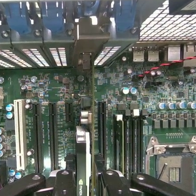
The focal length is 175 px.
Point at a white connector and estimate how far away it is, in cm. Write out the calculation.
Pixel: (19, 133)
Edges: (19, 99), (21, 169)
Apparent size = √((21 - 19)² + (169 - 99)²) = 70 px
Physical size ≈ 8.6 cm
Depth = focal length × physical size / apparent size = 175 × 8.6 / 70 = 21.5 cm
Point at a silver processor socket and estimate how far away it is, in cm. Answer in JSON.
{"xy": [174, 164], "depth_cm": 22.7}
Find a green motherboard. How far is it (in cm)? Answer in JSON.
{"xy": [154, 104], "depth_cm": 22.4}
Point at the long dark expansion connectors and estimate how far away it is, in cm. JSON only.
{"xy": [53, 131], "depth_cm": 22.2}
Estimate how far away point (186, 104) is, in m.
0.223
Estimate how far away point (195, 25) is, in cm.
14.6
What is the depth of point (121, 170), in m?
0.223
